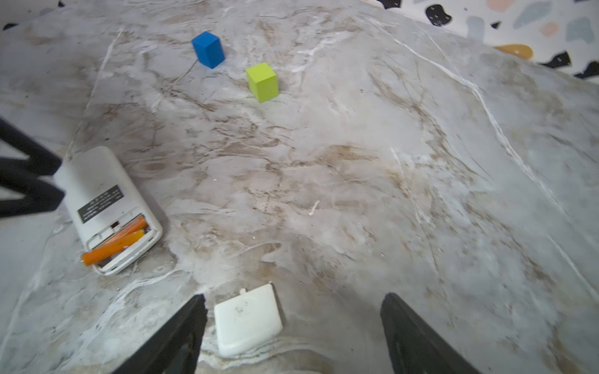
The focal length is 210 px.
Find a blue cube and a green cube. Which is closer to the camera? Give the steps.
Blue cube: at (206, 43), depth ≈ 29.5 cm
Green cube: at (263, 81), depth ≈ 26.0 cm
Depths: 26.0 < 29.5
Answer: green cube
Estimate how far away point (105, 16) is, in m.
0.390
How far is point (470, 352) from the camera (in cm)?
15.8
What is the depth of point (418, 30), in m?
0.365
